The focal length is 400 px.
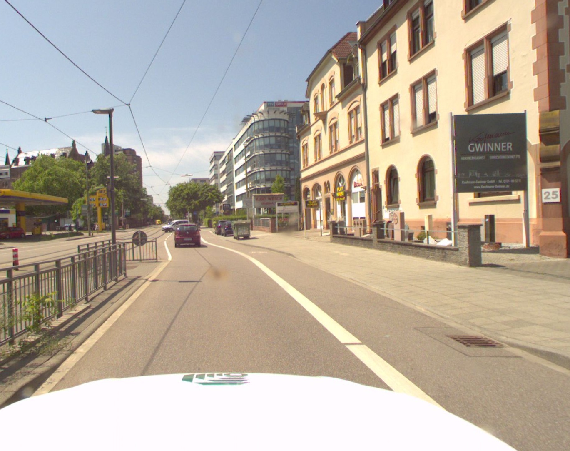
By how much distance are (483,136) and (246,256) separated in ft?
29.9

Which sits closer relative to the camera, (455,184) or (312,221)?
(455,184)

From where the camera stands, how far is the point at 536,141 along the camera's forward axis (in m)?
13.4

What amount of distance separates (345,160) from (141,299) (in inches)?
878

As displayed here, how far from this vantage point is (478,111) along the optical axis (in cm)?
1573

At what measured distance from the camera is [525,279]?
8945mm

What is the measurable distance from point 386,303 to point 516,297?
2.04 m

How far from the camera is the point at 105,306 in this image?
6.58 metres

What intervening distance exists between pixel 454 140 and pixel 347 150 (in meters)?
15.3

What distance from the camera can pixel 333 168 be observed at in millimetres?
30755

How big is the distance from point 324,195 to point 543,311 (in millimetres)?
26902

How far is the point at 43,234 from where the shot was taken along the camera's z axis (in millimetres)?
44608

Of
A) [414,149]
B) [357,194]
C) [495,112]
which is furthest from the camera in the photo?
[357,194]

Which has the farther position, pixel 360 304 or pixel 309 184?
pixel 309 184

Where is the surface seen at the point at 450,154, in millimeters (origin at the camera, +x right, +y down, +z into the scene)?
(4603, -2028, 12739)

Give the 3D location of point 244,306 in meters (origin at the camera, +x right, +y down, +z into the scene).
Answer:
(-0.75, 1.40, 7.01)

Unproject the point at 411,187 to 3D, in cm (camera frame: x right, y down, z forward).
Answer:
(568, -175, 2037)

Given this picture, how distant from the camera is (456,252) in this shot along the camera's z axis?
470 inches

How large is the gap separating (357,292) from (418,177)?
12.4 m

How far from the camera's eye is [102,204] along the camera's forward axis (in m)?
69.1

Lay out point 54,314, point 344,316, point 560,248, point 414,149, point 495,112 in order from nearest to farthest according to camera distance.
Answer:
1. point 54,314
2. point 344,316
3. point 560,248
4. point 495,112
5. point 414,149

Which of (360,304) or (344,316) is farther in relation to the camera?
(360,304)

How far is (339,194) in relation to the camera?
29896 millimetres
